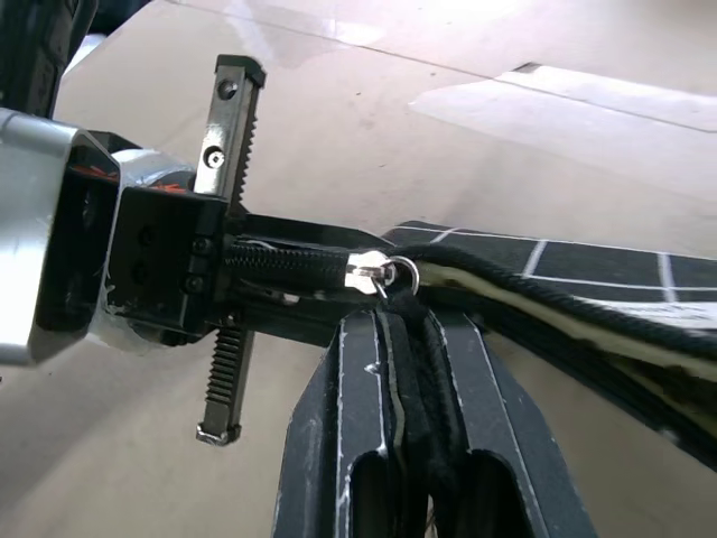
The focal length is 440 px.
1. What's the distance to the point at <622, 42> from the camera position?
About 22.1 centimeters.
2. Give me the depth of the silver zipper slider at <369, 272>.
It's roughly 9.8 centimeters from the lens.
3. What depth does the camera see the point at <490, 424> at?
It's roughly 6.0 centimeters from the lens.
